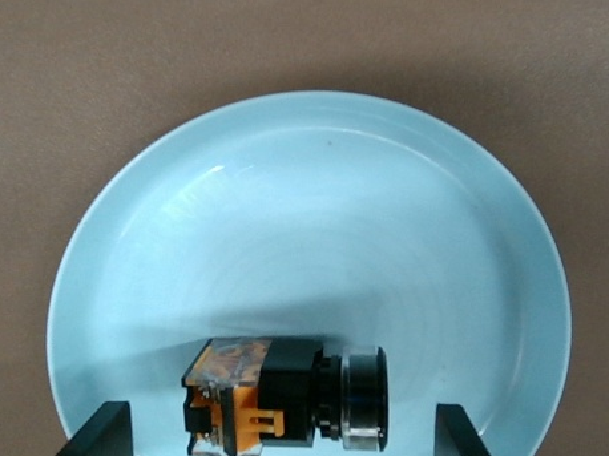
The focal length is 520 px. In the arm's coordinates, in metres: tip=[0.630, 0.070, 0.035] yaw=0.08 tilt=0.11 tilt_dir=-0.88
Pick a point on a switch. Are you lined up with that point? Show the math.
Switch: at (283, 394)
Where the gripper would land: (283, 431)
Gap right in the picture: about 0.001 m
Gap up in the picture: about 0.012 m
Picture right, in the arm's axes = (cos(yaw), sin(yaw)) = (cos(0.08), sin(0.08)) = (0.997, 0.080)
Picture up, in the arm's axes = (-sin(yaw), cos(yaw)) = (-0.080, 0.997)
Move = gap right * picture right + gap up * picture up = 0.001 * (0.997, 0.080) + 0.012 * (-0.080, 0.997) = (0.000, 0.012) m
New position = tip + move = (0.630, 0.070) + (0.000, 0.012) = (0.630, 0.082) m
Length of the move = sqrt(0.000^2 + 0.012^2) = 0.012 m
Lined up (within 0.02 m)? 0.012 < 0.02, so yes
